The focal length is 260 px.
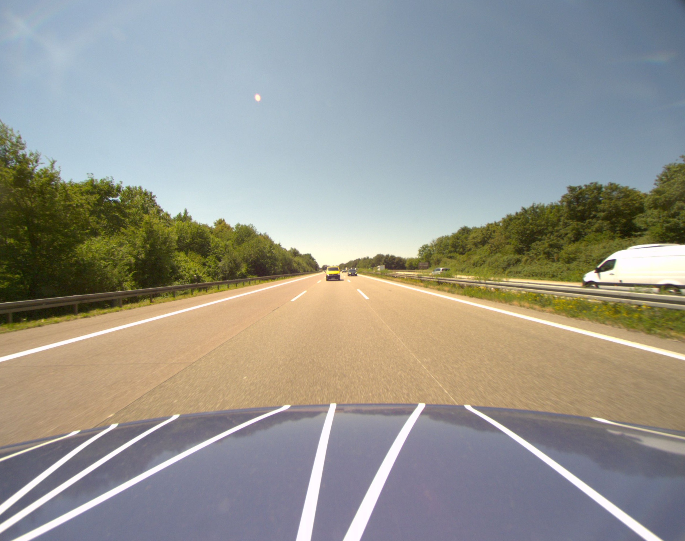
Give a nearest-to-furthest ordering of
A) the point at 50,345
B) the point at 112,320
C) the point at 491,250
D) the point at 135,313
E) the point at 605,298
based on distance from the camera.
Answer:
1. the point at 50,345
2. the point at 605,298
3. the point at 112,320
4. the point at 135,313
5. the point at 491,250

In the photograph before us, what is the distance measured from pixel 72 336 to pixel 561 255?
48.1 m

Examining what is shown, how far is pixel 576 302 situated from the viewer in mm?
9309

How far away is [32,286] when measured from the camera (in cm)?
1119

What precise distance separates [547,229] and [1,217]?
5865cm

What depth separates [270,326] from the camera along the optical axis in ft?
25.2

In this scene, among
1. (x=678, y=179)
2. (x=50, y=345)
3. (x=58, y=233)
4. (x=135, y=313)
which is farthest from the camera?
(x=678, y=179)

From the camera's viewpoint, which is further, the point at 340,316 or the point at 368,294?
the point at 368,294

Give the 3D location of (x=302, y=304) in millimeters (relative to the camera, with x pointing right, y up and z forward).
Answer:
(-1974, -1642, 12570)

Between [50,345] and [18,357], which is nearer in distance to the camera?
[18,357]

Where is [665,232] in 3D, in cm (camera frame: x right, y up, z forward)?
(3132, 372, 2664)

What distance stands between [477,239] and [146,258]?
68007mm

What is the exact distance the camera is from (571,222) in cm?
4074

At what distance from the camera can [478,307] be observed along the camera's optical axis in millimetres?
10542

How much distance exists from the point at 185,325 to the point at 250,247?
140 ft

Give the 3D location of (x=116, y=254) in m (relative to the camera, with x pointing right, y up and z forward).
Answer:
(-15.59, 1.05, 17.45)

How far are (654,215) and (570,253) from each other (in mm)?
9057

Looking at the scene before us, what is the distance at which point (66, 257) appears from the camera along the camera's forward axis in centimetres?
1298

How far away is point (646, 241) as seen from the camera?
2804 centimetres

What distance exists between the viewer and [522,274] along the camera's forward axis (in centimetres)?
4230

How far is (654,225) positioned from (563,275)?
29.1 ft

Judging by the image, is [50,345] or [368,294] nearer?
[50,345]

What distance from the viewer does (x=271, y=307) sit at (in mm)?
11472
